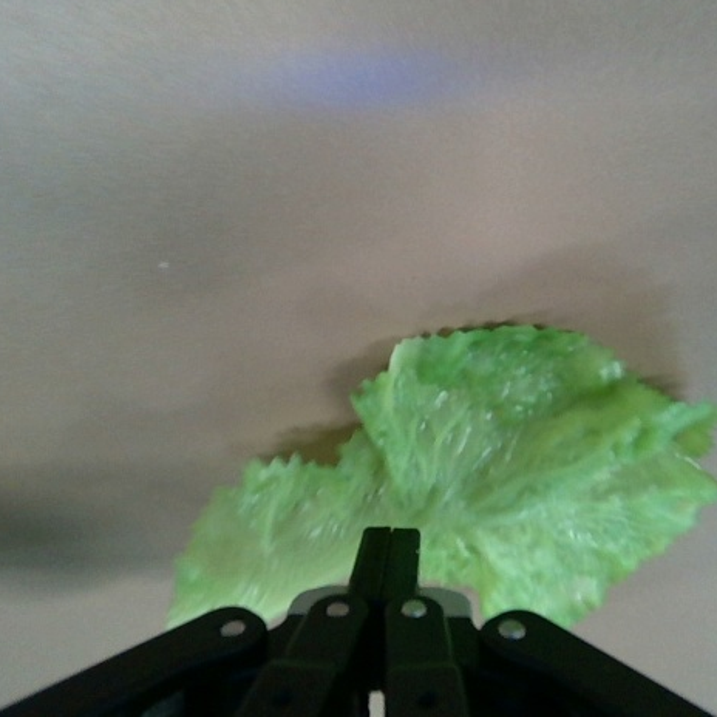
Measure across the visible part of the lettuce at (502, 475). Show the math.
True span ~ 13.7 cm
Edges: (245, 474), (710, 476)
Apparent span = sqrt((710 - 245)**2 + (476 - 474)**2) = 465 px
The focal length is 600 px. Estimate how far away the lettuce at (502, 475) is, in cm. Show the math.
Distance from the camera = focal length * true span / apparent span = 600 * 13.7 / 465 = 17.7 cm
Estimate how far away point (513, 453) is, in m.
0.167
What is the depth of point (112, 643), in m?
0.237
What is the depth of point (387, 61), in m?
0.124
